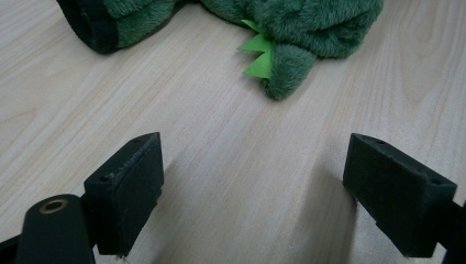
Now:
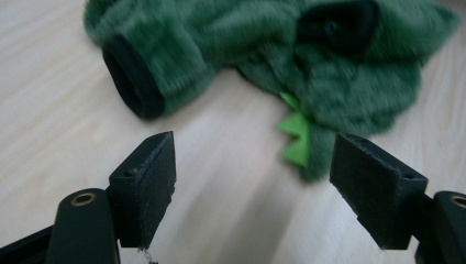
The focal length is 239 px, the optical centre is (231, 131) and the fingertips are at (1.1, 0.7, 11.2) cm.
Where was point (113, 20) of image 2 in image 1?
out of view
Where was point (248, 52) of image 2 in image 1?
out of view
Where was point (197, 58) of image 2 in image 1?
out of view
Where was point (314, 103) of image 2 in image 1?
[270, 18]
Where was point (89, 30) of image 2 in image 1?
out of view
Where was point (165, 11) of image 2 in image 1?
out of view
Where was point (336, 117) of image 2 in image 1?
[294, 28]
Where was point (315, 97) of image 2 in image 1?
[271, 10]
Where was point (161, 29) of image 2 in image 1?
out of view
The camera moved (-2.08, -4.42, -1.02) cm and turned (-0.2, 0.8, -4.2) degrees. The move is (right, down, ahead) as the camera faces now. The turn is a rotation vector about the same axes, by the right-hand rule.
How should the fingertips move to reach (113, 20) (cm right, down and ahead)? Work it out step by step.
Match in image 1: out of view, so can't triangulate
Depth ≈ 15.5 cm
Right of the camera = (x - centre x) · depth / focal length = (113 - 231) · 15.5 / 239 = -7.7 cm
Down from the camera = (y - centre y) · depth / focal length = (20 - 131) · 15.5 / 239 = -7.2 cm
From the fingertips = (right, down, depth) - fingertips = (-7.7, -7.2, 15.5) - (1.1, 0.7, 11.2) = (-8.8, -7.9, 4.3) cm
Would the fingertips close on that exact spot? no
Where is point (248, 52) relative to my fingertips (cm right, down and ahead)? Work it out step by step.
Match in image 1: out of view, so can't triangulate
Depth ≈ 15.5 cm
Right of the camera = (x - centre x) · depth / focal length = (248 - 231) · 15.5 / 239 = 1.1 cm
Down from the camera = (y - centre y) · depth / focal length = (52 - 131) · 15.5 / 239 = -5.1 cm
From the fingertips = (right, down, depth) - fingertips = (1.1, -5.1, 15.5) - (1.1, 0.7, 11.2) = (0.0, -5.8, 4.3) cm
Would the fingertips close on that exact spot? no
